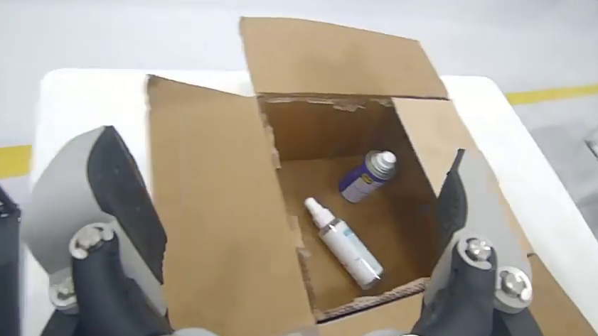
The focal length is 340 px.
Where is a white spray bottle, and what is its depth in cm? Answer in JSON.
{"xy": [344, 243], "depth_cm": 44.8}
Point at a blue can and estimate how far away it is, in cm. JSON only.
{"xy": [367, 175], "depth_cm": 45.6}
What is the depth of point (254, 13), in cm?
166.4
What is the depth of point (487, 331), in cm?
6.8
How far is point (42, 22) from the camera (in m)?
1.216
